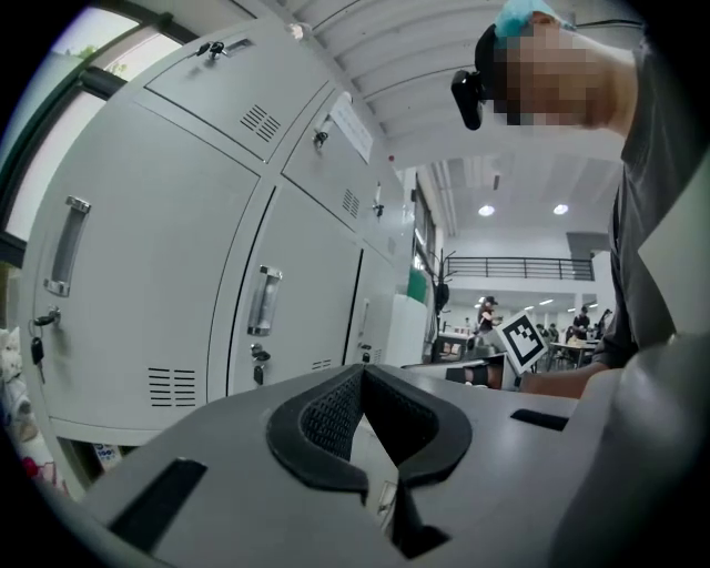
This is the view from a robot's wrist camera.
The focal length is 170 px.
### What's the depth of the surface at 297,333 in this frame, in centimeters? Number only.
30.9

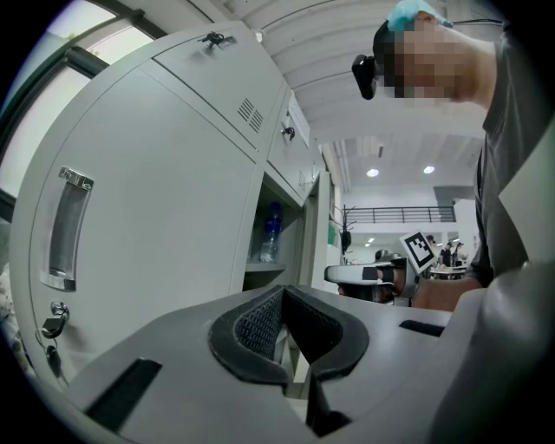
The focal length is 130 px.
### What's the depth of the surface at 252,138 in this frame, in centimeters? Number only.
24.7

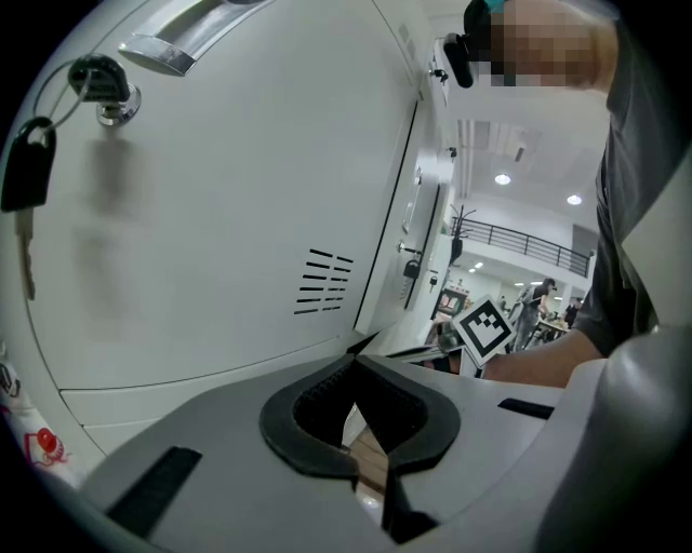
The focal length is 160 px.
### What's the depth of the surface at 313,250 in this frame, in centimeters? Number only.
13.4

